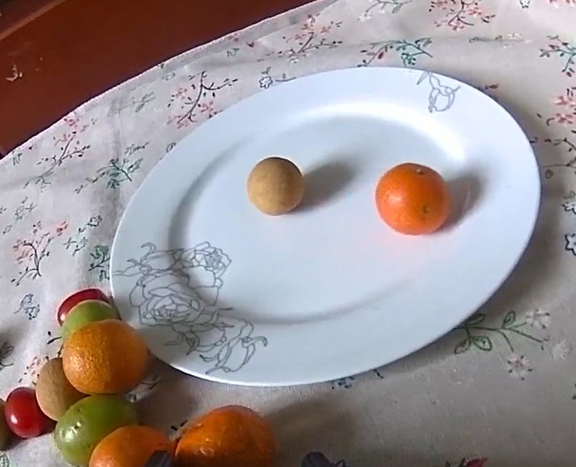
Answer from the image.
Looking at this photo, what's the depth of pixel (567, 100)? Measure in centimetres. I'd estimate 25.8 centimetres.
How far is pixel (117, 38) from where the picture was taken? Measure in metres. Looks like 0.396 metres.
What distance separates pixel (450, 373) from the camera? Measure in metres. That's 0.173 metres.
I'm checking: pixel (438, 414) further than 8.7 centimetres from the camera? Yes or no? yes
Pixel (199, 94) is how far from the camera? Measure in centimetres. Around 37.0 centimetres.
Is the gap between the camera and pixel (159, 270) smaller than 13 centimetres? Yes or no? no
